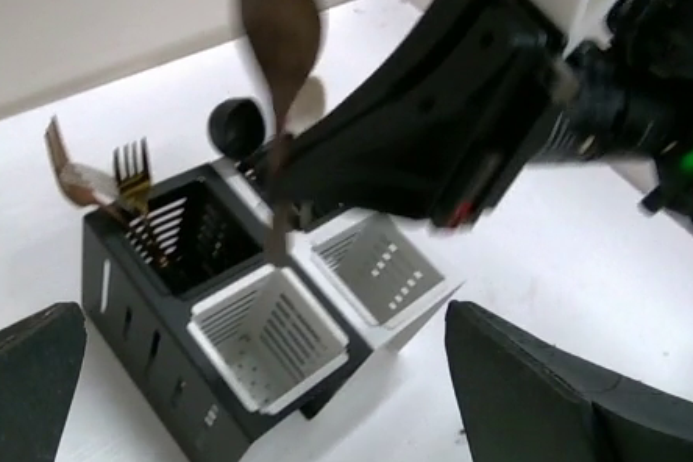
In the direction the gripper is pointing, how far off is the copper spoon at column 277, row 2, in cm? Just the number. 12.2
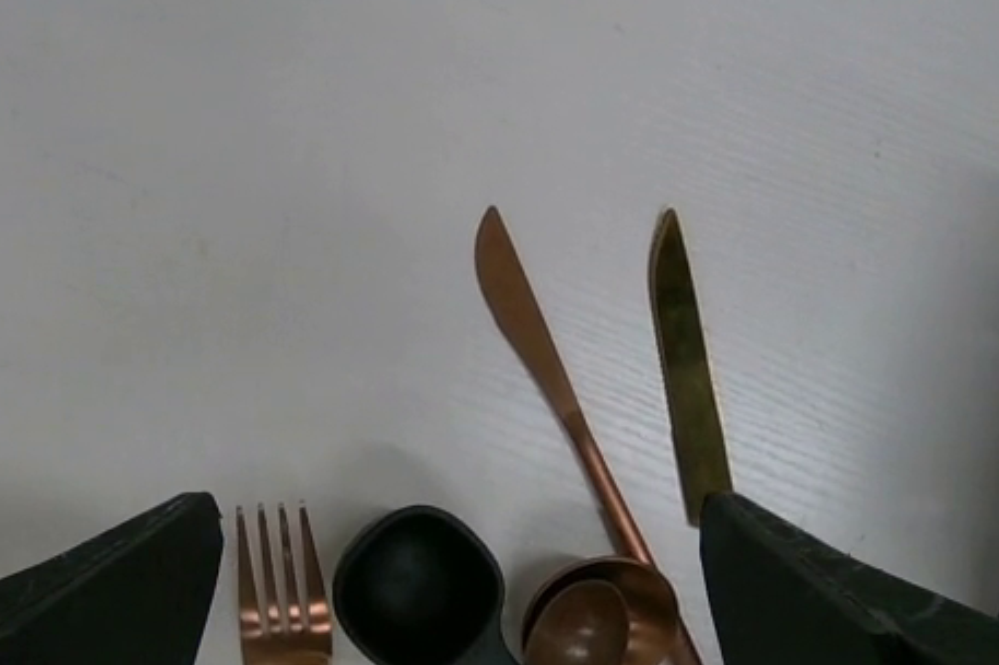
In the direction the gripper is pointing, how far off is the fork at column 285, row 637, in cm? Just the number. 2.8
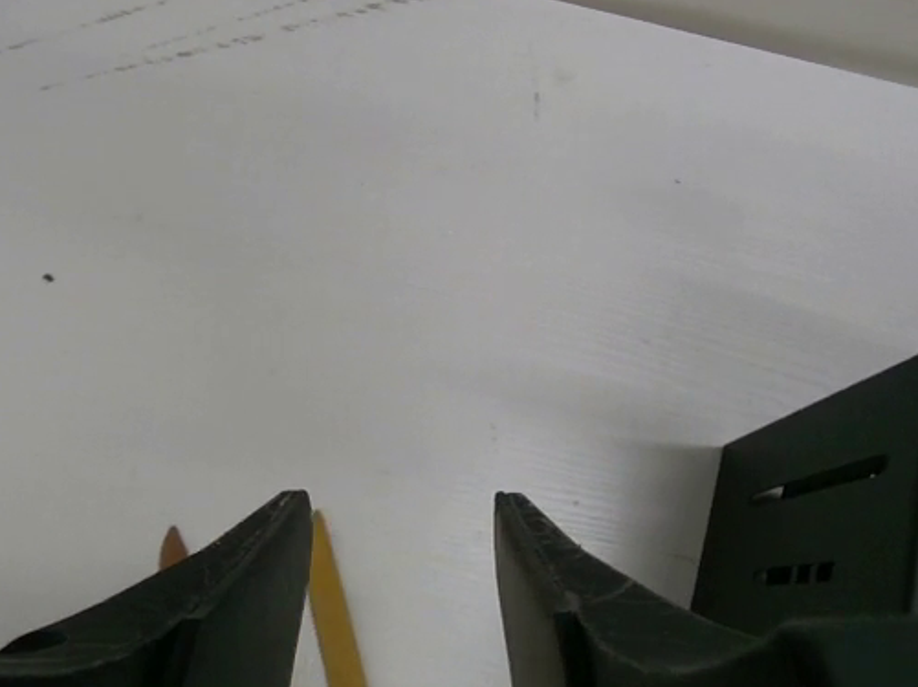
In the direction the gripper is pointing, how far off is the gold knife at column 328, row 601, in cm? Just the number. 4.7
